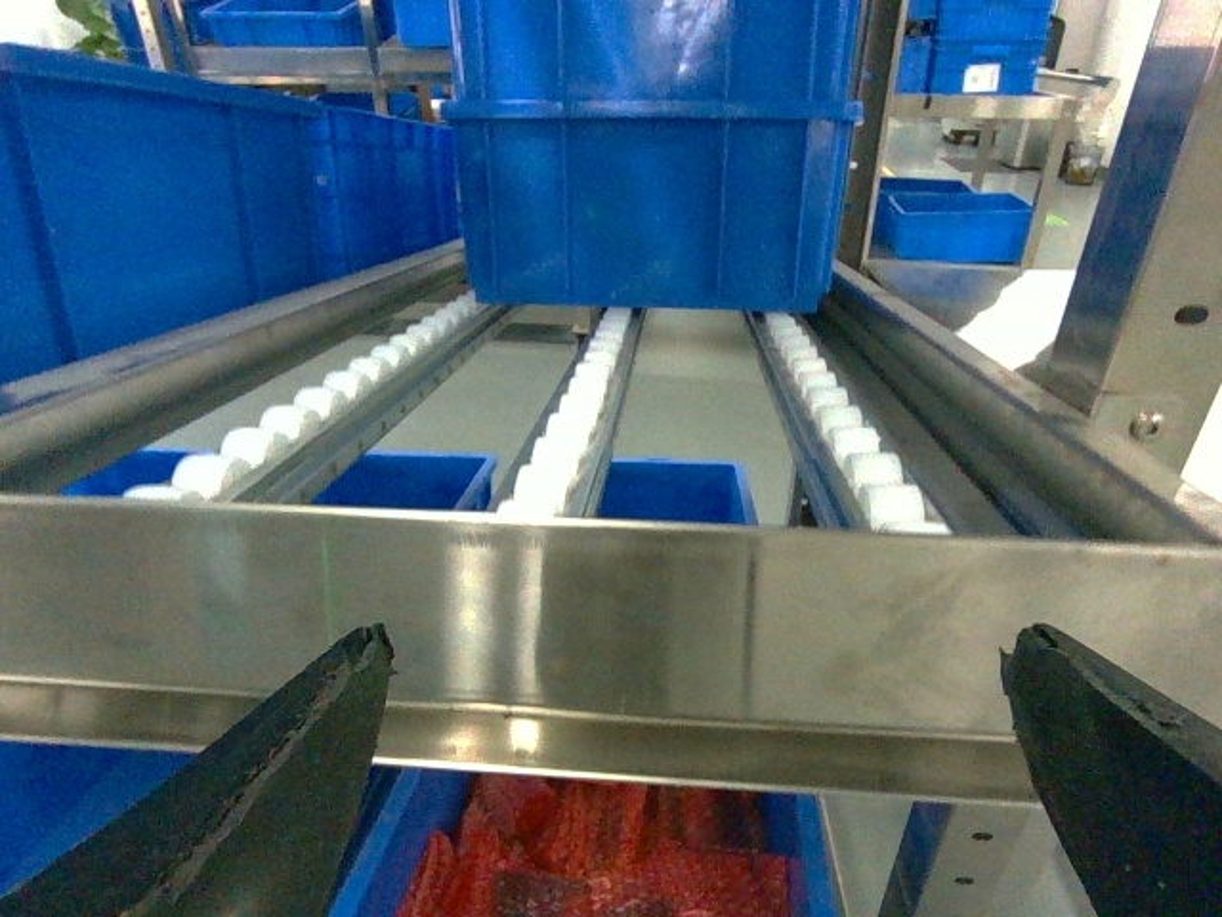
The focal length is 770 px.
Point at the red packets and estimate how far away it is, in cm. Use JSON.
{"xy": [590, 860], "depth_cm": 66.0}
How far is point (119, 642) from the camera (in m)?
0.255
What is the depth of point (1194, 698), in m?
0.226
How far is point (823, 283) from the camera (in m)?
0.671
